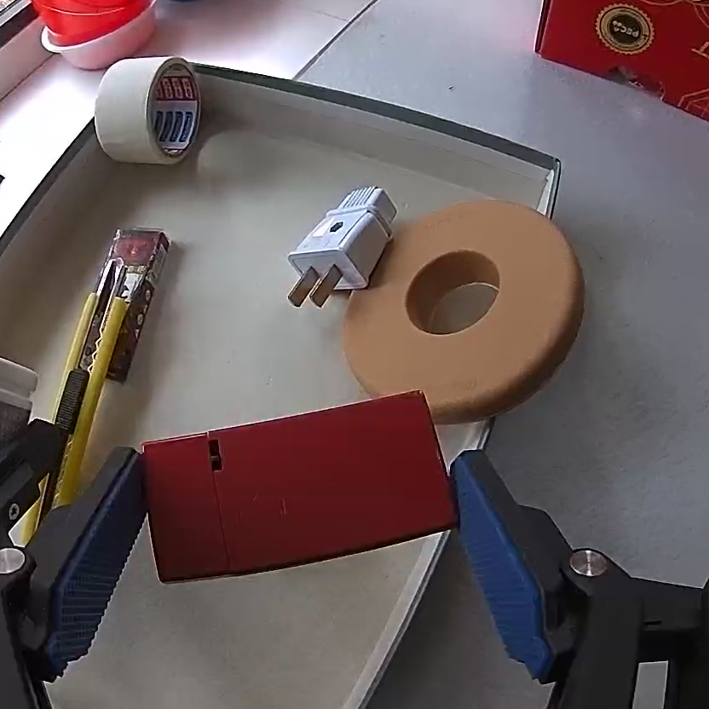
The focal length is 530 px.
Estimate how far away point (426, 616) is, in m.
0.16
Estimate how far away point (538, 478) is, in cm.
17.2
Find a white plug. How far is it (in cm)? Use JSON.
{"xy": [345, 244], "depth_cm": 17.8}
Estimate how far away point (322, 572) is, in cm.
16.4
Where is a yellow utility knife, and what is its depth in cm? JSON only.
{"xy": [94, 351], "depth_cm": 18.9}
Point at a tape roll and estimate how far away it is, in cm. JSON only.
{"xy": [149, 108], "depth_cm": 20.5}
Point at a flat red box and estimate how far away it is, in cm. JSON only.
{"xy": [298, 483], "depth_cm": 10.9}
